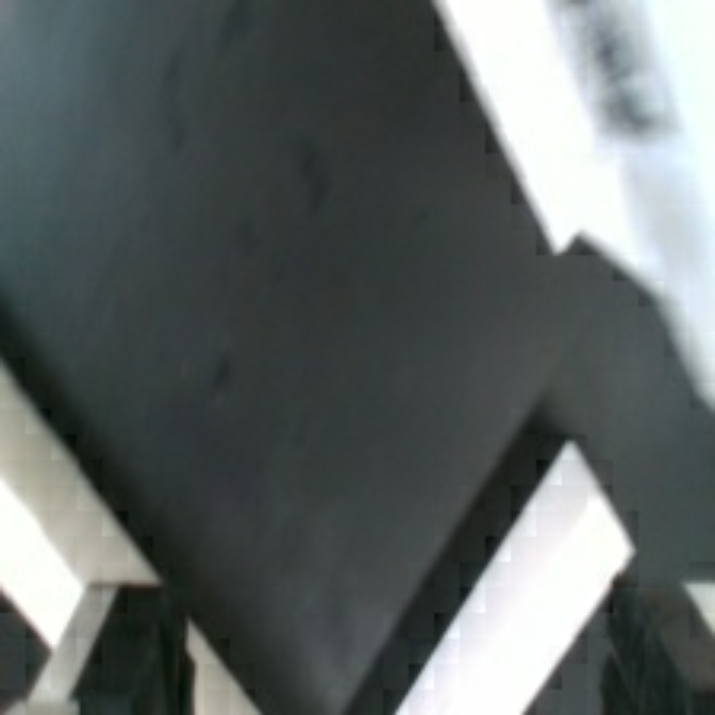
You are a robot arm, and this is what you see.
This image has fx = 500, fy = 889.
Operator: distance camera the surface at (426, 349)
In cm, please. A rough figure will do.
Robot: approx. 21 centimeters
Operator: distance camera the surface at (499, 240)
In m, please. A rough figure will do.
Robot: approx. 0.21 meters
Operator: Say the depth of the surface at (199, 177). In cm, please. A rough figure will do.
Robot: approx. 20 centimeters
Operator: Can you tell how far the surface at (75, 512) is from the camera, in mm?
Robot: approx. 205 millimeters
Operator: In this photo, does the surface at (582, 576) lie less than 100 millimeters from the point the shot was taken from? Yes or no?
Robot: no
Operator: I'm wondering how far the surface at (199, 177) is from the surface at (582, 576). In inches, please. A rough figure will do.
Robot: approx. 7 inches
